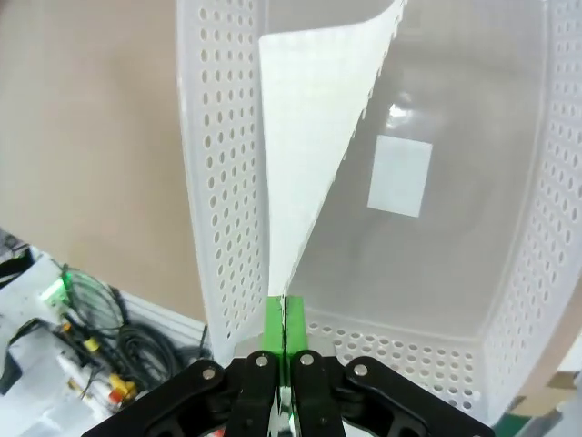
distance to the spot at pixel (21, 365) minus distance to the paper at (304, 154): 193 centimetres
true distance the paper at (304, 154) to the spot at pixel (352, 225): 6 centimetres
the spot at pixel (101, 154) z-depth: 30 centimetres
camera-to-spot at pixel (260, 253) distance: 26 centimetres
